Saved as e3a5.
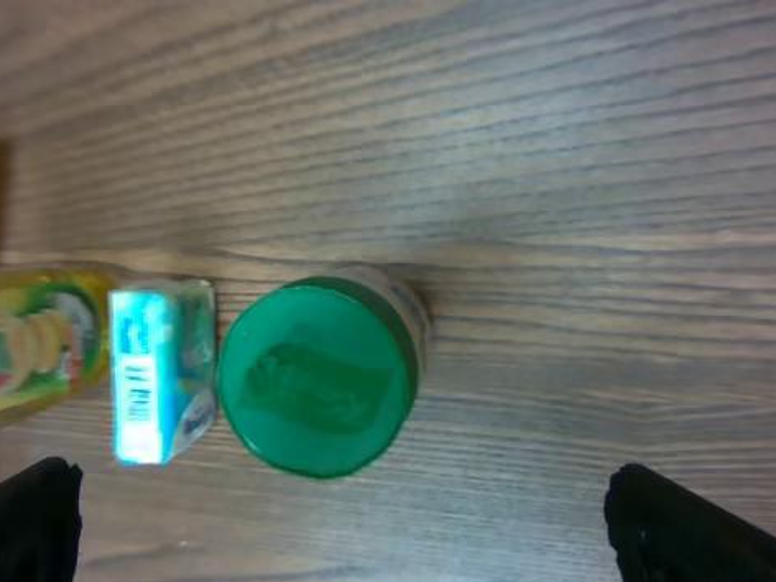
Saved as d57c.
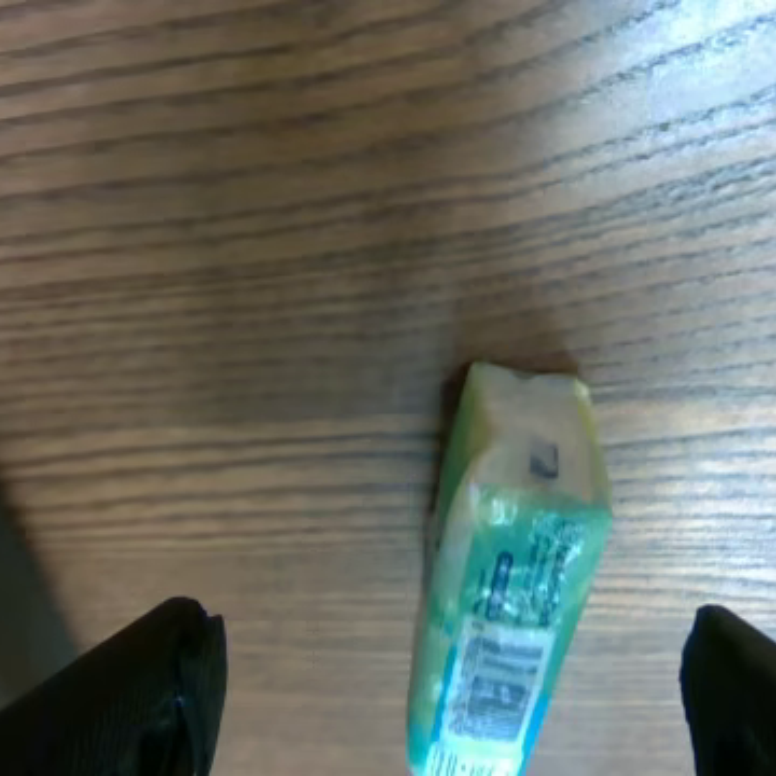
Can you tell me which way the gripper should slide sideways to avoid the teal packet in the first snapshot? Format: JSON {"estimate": "right"}
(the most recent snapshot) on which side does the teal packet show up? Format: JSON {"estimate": "right"}
